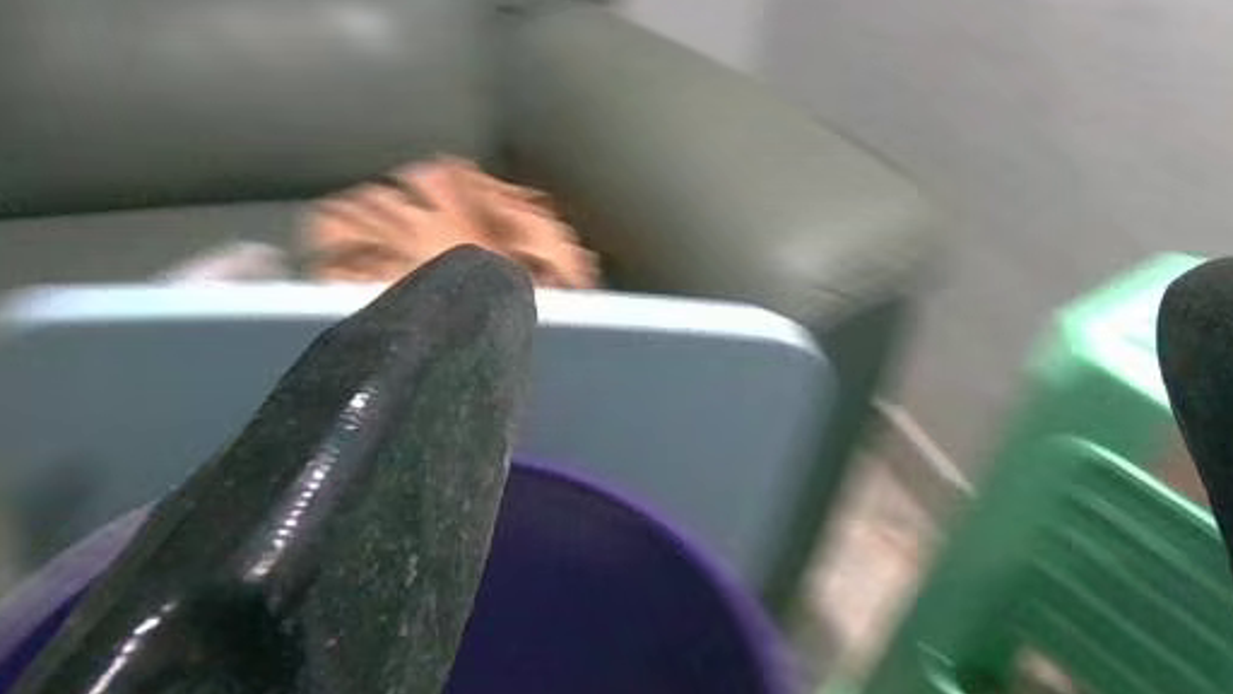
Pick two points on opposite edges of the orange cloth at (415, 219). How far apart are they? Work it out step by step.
Actual size ≈ 22.1 cm
Edge pixels: (304, 216), (567, 224)
Size in pixels = sqrt((567 - 304)^2 + (224 - 216)^2) = 263 px
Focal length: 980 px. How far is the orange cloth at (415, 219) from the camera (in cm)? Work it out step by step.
Distance from the camera = focal length * actual size / size in pixels = 980 * 22.1 / 263 = 82.3 cm
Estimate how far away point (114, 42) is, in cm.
84.7
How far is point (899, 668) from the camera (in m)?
0.78
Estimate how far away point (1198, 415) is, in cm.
9.4
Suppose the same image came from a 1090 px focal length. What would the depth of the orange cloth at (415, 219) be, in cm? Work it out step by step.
Distance from the camera = focal length * actual size / size in pixels = 1090 * 22.1 / 263 = 91.6 cm
